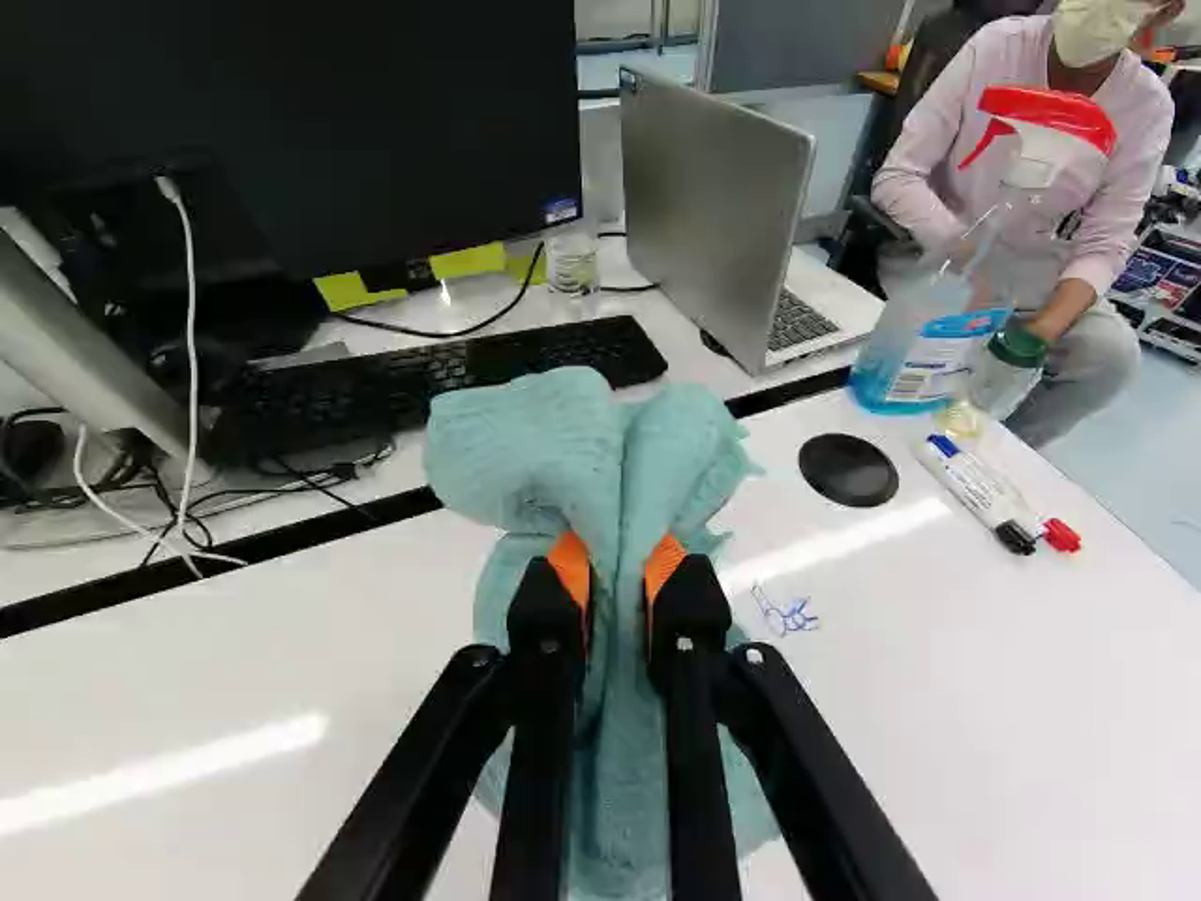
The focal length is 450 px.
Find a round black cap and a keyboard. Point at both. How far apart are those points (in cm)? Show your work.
Round black cap: pixel (849, 472), depth ≈ 42.2 cm
Keyboard: pixel (404, 385), depth ≈ 45.1 cm
Offset across the image ≈ 44.1 cm
Depth offset = 45.1 - 42.2 = 2.9 cm
Straight-line distance = √(offset across the image² + depth offset²) = √(44.1² + 2.9²) = 44.2 cm
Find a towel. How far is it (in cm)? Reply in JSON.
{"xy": [629, 453], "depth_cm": 14.9}
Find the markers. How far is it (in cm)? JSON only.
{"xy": [986, 492], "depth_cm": 38.6}
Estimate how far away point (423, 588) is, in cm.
35.3
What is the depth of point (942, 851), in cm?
25.0
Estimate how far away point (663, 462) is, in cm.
14.5
